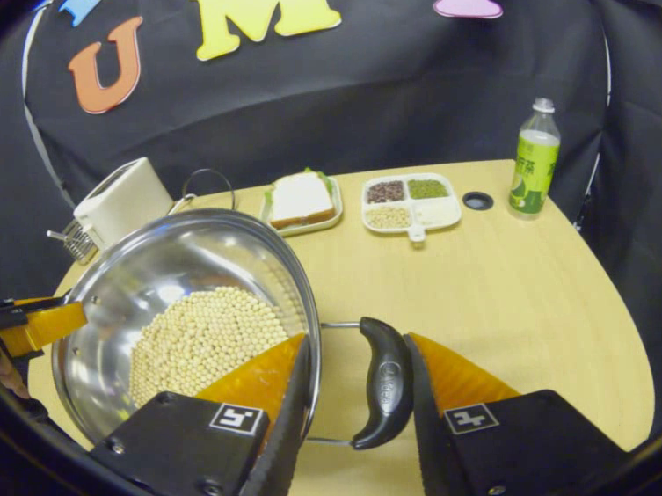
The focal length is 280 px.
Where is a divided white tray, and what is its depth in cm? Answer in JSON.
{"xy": [432, 205], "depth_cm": 44.1}
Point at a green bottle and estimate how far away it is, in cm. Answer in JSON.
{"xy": [537, 149], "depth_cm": 31.4}
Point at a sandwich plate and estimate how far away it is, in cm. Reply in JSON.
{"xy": [294, 229], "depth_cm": 44.2}
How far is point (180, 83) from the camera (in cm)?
51.5
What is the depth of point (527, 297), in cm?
29.2
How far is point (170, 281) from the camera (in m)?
0.22
